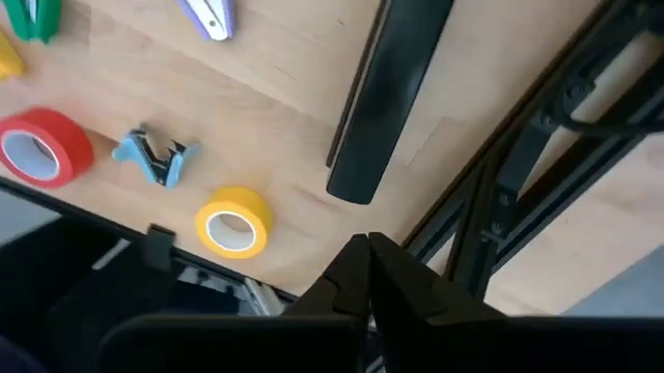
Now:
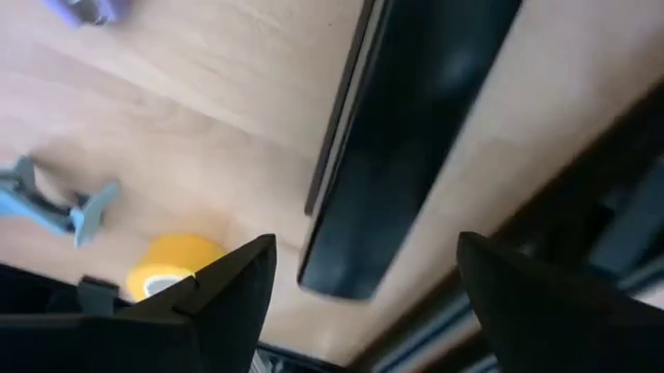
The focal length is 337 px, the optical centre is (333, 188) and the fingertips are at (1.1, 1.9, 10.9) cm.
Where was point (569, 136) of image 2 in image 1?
[487, 118]
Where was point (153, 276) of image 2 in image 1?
[217, 211]
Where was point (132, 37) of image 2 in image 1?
[233, 48]
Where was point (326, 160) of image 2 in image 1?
[344, 122]
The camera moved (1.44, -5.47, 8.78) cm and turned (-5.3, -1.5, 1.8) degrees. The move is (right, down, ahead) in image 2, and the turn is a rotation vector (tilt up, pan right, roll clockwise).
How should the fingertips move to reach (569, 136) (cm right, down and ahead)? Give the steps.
In image 1: (487, 118)
Lens distortion: small
With the camera's turn undone = (487, 118) rotated by (5.3, 1.5, -1.8) degrees = (499, 78)
Parallax in x = 499 − 569 = -70 px
Pixels from centre = 499 − 333 = 166 px
Depth = (focal length × move right − pixels from centre × move ahead) ÷ parallax = (337 × 1.44 − 166 × 8.78) ÷ (-70) = (485.28 − 1457.48) ÷ (-70) = -972.2 ÷ (-70) = 13.9 cm
Right of the camera = (x − centre x) × depth ÷ focal length = (569 − 333) × 13.9 ÷ 337 = 9.7 cm
Down from the camera = (y − centre y) × depth ÷ focal length = (136 − 188) × 13.9 ÷ 337 = -2.1 cm
From the fingertips = (right, down, depth) − fingertips = (9.7, -2.1, 13.9) − (1.1, 1.9, 10.9) = (8.6, -4.0, 3.0) cm
Would closing now pinch that exact spot? no
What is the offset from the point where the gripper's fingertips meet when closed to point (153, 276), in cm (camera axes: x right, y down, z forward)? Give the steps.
In image 1: (217, 211)
Lens distortion: small
With the camera's turn undone = (217, 211) rotated by (5.3, 1.5, -1.8) degrees = (227, 183)
Parallax in y = 183 − 276 = -93 px
Pixels from centre = 183 − 188 = -5 px
Depth = (focal length × move down − pixels from centre × move ahead) ÷ parallax = (337 × (-5.47) − (-5) × 8.78) ÷ (-93) = (-1843.39 − (-43.9)) ÷ (-93) = -1799.49 ÷ (-93) = 19.3 cm
Right of the camera = (x − centre x) × depth ÷ focal length = (153 − 333) × 19.3 ÷ 337 = -10.3 cm
Down from the camera = (y − centre y) × depth ÷ focal length = (276 − 188) × 19.3 ÷ 337 = 5.0 cm
From the fingertips = (right, down, depth) − fingertips = (-10.3, 5.0, 19.3) − (1.1, 1.9, 10.9) = (-11.4, 3.1, 8.4) cm
Would closing now pinch that exact spot? no
